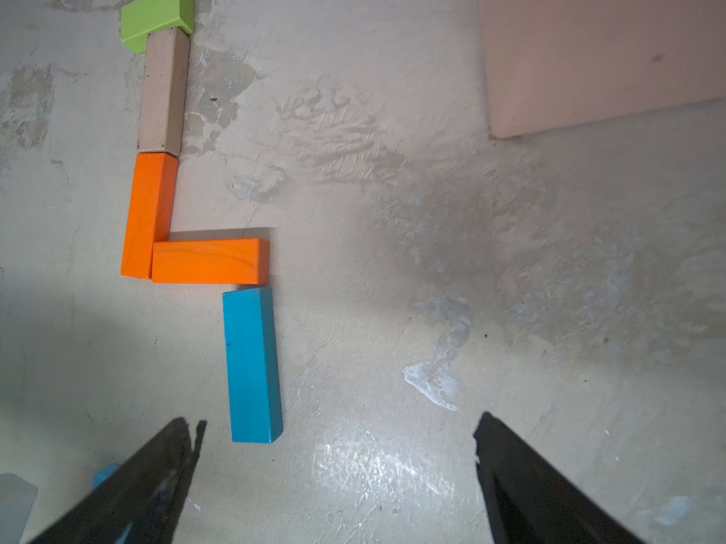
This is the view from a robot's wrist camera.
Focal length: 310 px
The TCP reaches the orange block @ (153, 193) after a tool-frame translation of 13.9 cm to the left, 3.3 cm up and 16.8 cm forward.
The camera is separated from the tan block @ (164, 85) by 23.5 cm.
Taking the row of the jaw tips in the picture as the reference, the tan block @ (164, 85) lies above it.
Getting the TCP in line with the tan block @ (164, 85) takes 13.2 cm to the left and 10.2 cm up.
